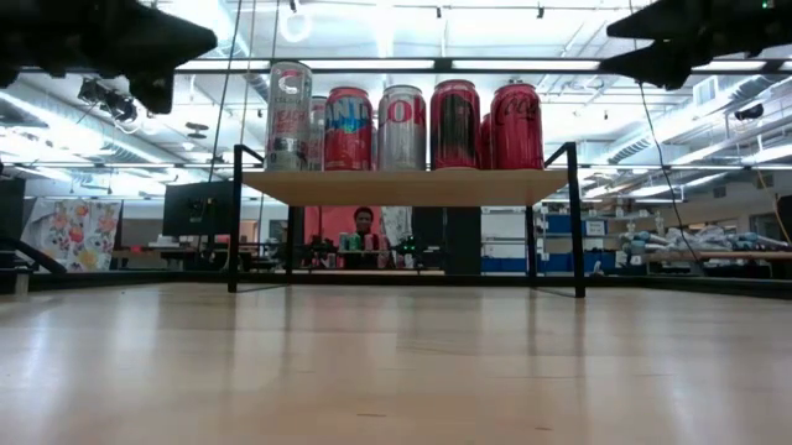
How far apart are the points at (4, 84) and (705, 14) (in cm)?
66.6
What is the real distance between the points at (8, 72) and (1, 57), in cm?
8.1
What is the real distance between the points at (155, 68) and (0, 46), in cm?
11.0
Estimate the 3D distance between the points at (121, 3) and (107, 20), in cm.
2.8
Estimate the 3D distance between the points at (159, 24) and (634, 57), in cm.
51.2
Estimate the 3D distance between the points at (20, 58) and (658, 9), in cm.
58.0
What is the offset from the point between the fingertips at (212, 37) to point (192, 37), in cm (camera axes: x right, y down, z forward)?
-1.1, 0.6, -1.3
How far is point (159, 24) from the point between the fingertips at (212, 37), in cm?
4.1
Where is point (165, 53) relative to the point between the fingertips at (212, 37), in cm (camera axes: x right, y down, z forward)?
-4.3, 1.4, 0.1
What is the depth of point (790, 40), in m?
0.397
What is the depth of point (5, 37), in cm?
32.1
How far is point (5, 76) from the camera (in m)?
0.396
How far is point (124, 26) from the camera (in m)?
0.333
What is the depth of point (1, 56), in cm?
33.2
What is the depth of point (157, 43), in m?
0.335
